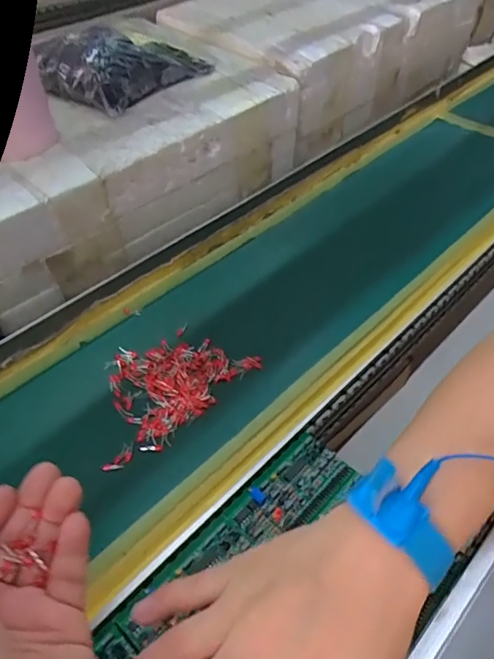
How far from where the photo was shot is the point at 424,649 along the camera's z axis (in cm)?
27.6

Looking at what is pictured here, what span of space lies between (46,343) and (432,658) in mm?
336

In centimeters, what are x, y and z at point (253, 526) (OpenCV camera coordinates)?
(0.4, 12.3, 32.6)

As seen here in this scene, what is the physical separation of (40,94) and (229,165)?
21.9cm

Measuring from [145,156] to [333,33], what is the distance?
1.255 ft

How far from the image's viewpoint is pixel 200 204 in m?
0.630

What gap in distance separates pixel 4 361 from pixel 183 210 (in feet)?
0.985

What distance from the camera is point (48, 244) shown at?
500 mm

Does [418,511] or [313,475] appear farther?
[313,475]

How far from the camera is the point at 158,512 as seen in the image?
31.9 centimetres

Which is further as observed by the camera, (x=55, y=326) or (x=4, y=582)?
(x=55, y=326)

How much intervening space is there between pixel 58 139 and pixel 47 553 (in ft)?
1.450

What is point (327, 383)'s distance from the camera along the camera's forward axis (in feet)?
1.292

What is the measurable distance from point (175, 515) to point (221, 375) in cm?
11.2

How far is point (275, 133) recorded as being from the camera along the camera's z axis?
2.193 ft

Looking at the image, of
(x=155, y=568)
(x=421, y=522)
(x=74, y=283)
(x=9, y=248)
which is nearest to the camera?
(x=421, y=522)

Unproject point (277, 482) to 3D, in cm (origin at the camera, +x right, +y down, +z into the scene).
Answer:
(2.0, 10.1, 34.4)

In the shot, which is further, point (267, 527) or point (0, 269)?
point (0, 269)

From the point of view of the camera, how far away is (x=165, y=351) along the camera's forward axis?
416 mm

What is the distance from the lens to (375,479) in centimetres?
23.4

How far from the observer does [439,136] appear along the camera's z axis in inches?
25.61

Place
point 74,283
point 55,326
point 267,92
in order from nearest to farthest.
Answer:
point 55,326, point 74,283, point 267,92

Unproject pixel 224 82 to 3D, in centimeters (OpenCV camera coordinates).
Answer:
(-2.8, -30.6, 64.3)
